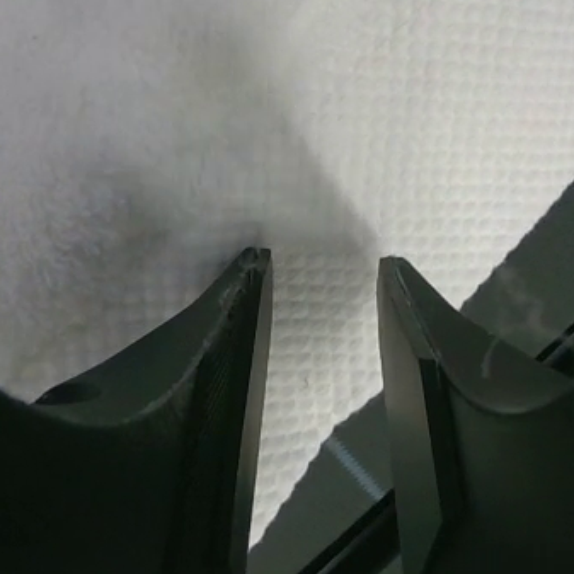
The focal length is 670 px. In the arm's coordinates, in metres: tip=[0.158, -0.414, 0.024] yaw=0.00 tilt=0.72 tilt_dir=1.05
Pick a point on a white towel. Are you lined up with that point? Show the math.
White towel: pixel (125, 31)
Going straight down, the gripper lands at: (308, 262)
Error right in the image ≈ -0.038 m
Error up in the image ≈ 0.053 m
Image right, in the arm's axes = (cos(yaw), sin(yaw)) = (cos(0.00), sin(0.00)) = (1.000, 0.000)
Image up, in the arm's axes = (-sin(yaw), cos(yaw)) = (0.000, 1.000)
Move = error right × image right + error up × image up = -0.038 × (1.000, 0.000) + 0.053 × (0.000, 1.000) = (-0.038, 0.053) m
Goal = tip + move = (0.158, -0.414) + (-0.038, 0.053) = (0.120, -0.361) m
Distance to move = √((-0.038)² + 0.053²) = 0.065 m
Lined up (within 0.02 m)? 0.065 ≥ 0.02, so no
